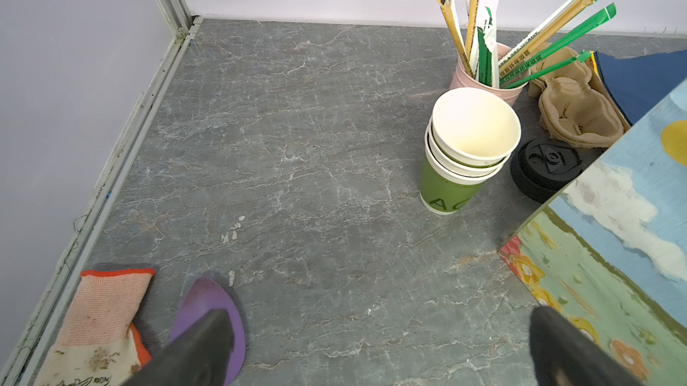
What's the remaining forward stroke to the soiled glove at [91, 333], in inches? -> Around 5.3 in to go.
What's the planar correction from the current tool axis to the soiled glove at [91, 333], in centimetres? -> Go 27.5 cm to the left and 19.1 cm down.
